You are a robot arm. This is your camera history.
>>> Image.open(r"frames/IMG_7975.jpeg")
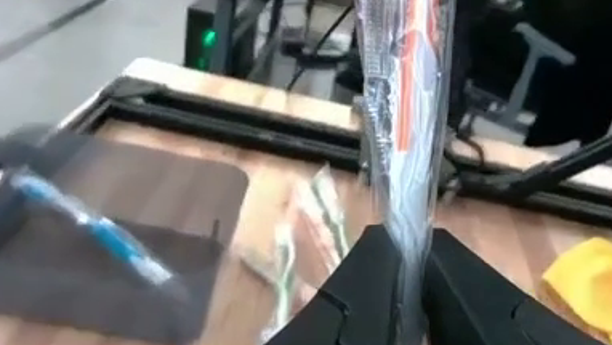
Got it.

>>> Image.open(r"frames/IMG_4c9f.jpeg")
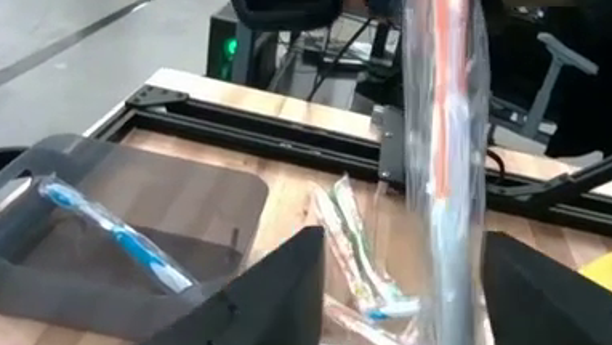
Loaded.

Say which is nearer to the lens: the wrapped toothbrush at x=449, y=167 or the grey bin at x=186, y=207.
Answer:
wrapped toothbrush
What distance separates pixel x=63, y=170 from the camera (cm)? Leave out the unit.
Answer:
47.6
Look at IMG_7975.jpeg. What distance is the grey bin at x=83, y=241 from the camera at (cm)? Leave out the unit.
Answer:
44.5
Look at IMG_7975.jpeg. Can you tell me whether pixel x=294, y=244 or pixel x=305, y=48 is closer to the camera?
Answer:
pixel x=294, y=244
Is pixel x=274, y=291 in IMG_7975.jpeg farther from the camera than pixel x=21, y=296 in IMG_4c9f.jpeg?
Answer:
yes
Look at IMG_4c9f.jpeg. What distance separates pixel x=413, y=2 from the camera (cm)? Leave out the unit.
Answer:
11.2
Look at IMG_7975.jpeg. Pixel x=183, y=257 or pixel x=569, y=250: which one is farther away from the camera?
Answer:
pixel x=569, y=250
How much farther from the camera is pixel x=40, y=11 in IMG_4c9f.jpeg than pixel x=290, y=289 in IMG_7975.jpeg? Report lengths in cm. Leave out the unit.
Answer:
291.6
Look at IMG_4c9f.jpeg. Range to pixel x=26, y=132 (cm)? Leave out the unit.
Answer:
222.6
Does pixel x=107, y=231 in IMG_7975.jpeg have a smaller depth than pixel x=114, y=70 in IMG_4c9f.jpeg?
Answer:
yes
